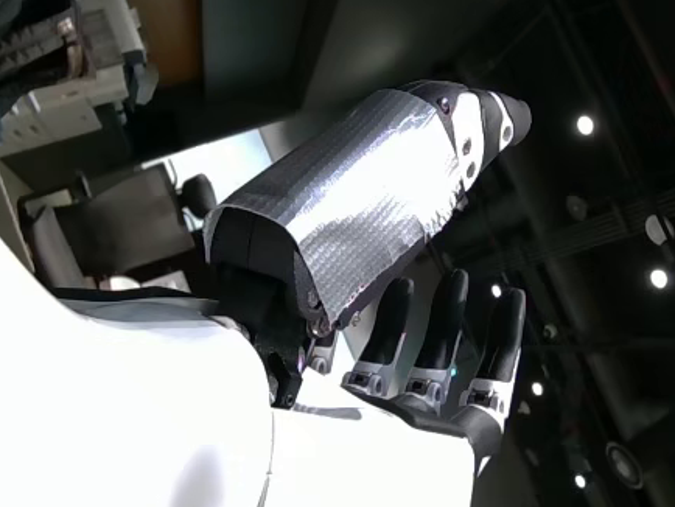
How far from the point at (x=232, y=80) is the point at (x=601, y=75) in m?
2.48 m

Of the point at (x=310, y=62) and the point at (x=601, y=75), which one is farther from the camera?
the point at (x=310, y=62)

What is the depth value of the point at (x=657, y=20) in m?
3.03 m

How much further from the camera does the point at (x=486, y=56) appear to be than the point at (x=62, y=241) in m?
1.74 m

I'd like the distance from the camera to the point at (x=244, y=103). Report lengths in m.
4.64 m

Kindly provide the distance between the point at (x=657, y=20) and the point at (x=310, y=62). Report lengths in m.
2.13 m

